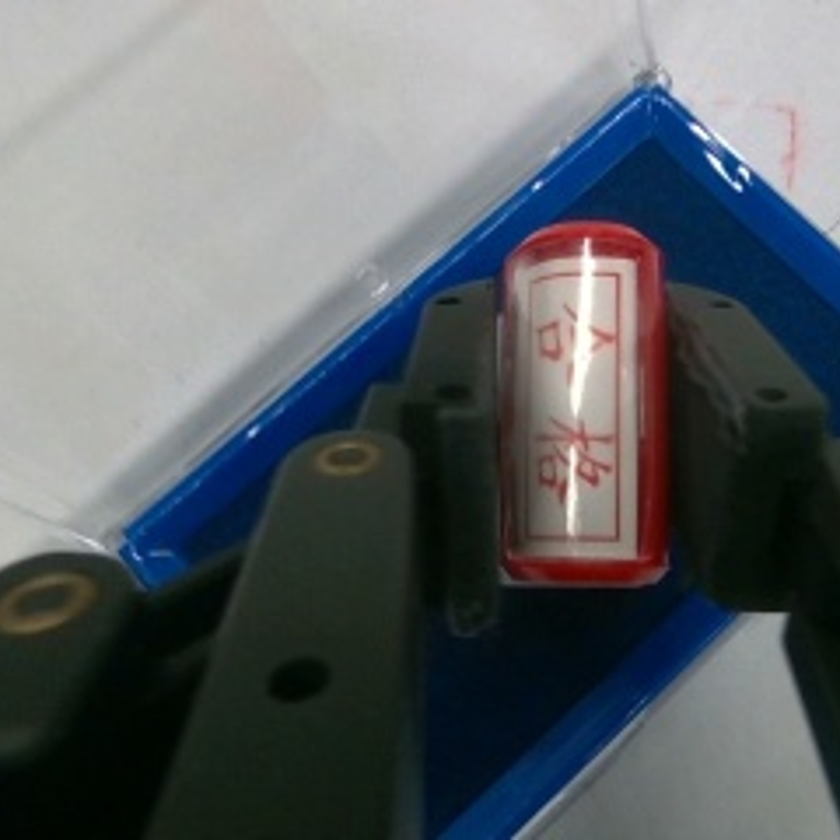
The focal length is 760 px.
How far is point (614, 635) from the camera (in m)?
0.128
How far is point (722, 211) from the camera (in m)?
0.142
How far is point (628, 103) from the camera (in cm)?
14.4
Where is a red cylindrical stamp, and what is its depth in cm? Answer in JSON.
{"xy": [582, 337], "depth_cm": 10.0}
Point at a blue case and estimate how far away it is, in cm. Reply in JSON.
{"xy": [544, 687], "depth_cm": 12.7}
